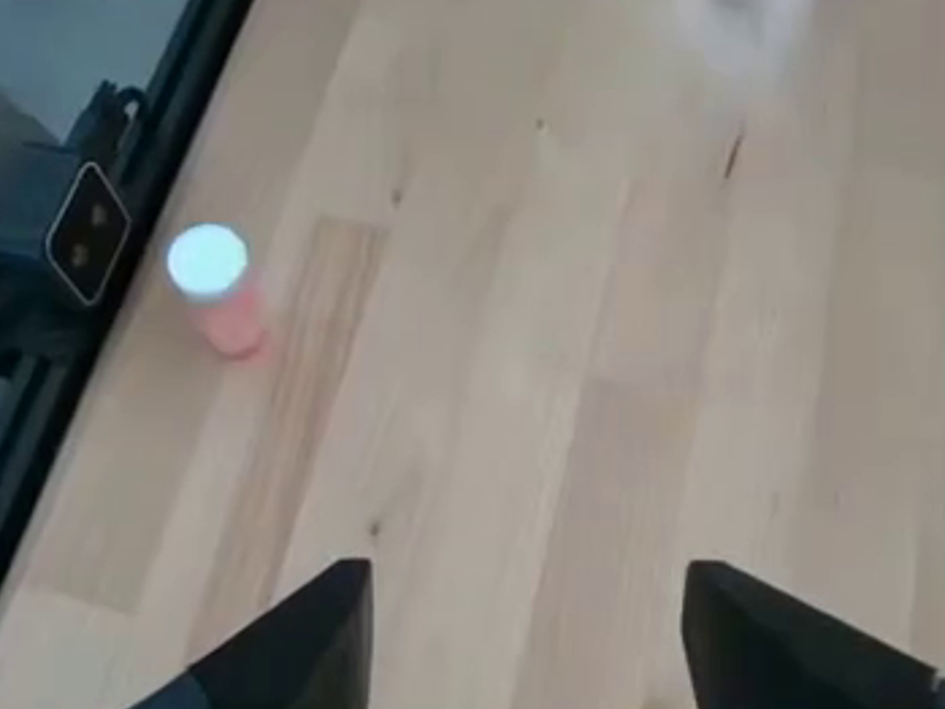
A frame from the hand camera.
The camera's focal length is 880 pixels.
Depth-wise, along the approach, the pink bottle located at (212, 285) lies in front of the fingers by 198 mm.
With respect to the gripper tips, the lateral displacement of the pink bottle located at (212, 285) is 90 mm to the left.
